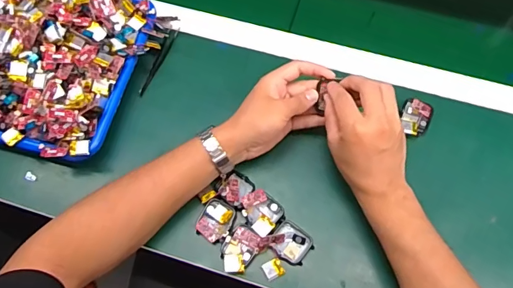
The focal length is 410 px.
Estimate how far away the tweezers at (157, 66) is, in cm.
57.8
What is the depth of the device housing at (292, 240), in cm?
47.8
